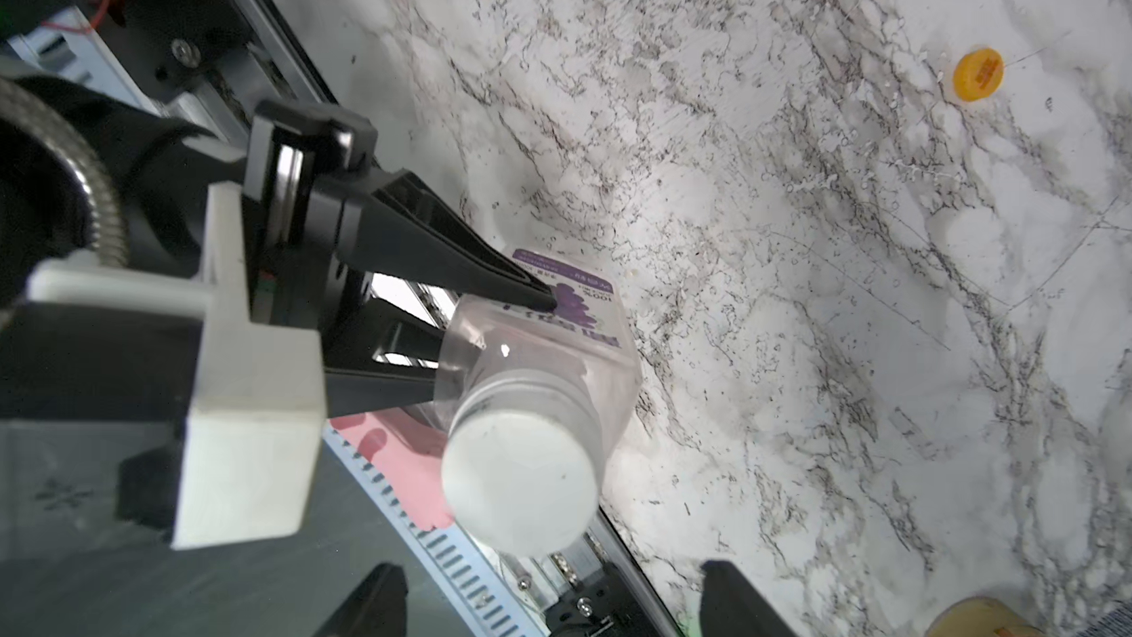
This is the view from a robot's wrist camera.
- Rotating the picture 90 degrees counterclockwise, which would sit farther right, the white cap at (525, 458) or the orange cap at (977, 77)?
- The white cap
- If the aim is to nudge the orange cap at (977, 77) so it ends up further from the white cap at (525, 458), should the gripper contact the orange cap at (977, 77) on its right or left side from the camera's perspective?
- Left
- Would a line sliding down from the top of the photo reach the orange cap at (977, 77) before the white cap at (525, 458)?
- Yes
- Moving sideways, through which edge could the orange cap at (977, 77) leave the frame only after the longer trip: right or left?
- Left
